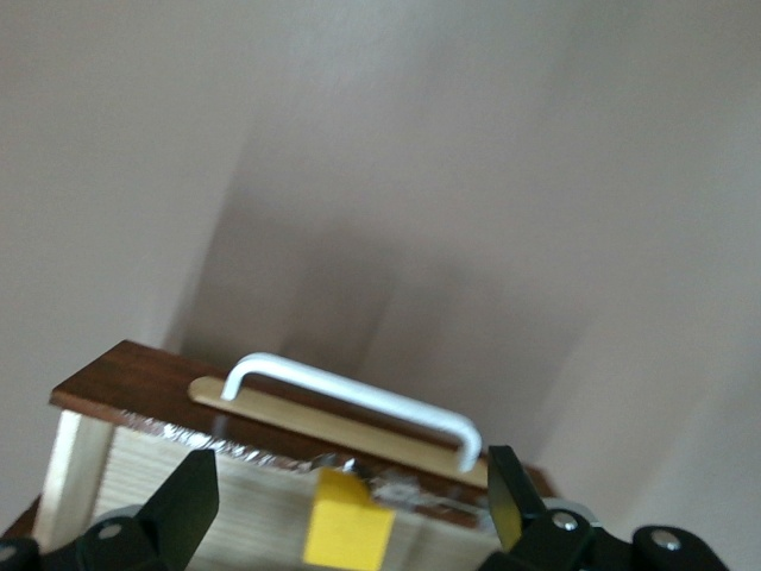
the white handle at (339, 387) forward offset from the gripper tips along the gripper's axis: 11.3 cm.
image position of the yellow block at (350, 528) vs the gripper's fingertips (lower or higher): Lower.
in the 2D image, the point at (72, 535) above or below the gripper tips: Below.
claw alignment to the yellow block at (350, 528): 0.9 cm left and 10.0 cm down.
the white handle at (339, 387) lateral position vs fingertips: 1.5 cm left.
